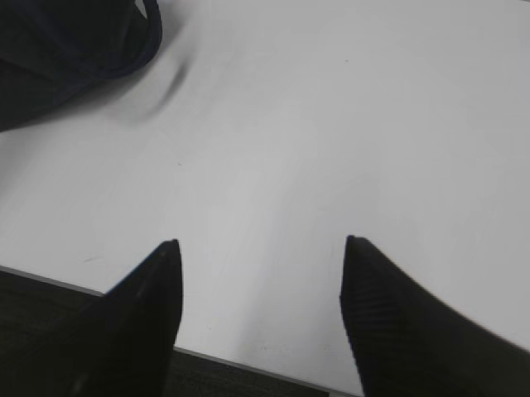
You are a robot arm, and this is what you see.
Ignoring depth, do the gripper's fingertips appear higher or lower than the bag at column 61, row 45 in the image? Lower.
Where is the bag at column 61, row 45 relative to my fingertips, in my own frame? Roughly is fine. Left by 17 centimeters, then up by 3 centimeters, then forward by 29 centimeters.
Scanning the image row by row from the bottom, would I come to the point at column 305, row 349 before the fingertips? Yes.
